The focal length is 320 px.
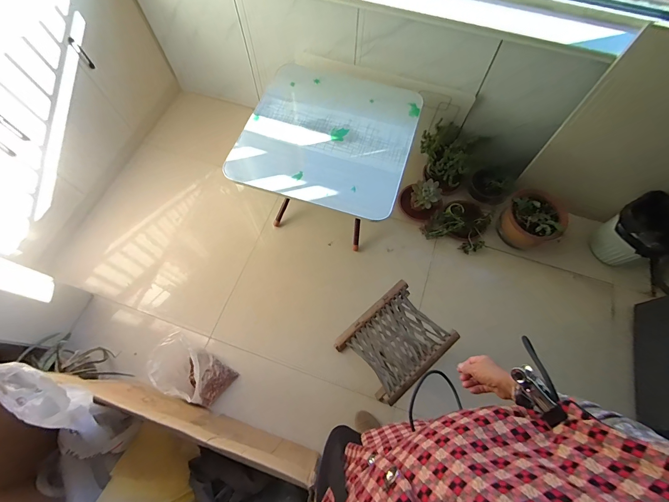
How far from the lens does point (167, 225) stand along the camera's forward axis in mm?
2257

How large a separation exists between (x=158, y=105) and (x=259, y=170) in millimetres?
1132

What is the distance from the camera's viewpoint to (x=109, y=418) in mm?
955

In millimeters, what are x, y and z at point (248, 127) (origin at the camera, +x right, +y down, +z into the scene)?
(-327, -471, 1222)

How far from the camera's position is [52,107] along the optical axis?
1305 millimetres

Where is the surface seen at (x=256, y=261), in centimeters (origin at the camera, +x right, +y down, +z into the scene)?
(-37.9, 5.1, 155.6)

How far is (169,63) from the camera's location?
1.807 metres

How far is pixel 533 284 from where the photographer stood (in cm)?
152.8

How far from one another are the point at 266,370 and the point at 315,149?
2.945ft

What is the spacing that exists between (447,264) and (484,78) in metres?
0.811

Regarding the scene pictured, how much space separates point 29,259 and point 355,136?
1470 mm

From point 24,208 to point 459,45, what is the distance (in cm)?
184.1

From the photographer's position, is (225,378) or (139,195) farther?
(139,195)

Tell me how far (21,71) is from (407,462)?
171.8cm

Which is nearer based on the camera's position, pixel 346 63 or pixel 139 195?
pixel 346 63

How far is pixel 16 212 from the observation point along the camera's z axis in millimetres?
1288

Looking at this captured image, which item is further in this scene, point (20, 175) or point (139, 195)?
point (139, 195)

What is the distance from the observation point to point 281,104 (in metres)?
1.242

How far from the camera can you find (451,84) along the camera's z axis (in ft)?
4.457

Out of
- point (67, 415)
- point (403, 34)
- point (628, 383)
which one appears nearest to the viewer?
point (67, 415)

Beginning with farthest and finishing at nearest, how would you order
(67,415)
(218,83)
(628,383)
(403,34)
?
(218,83)
(628,383)
(403,34)
(67,415)

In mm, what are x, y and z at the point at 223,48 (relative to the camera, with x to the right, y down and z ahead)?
(-559, -1014, 1611)

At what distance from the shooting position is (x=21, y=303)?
1152 mm
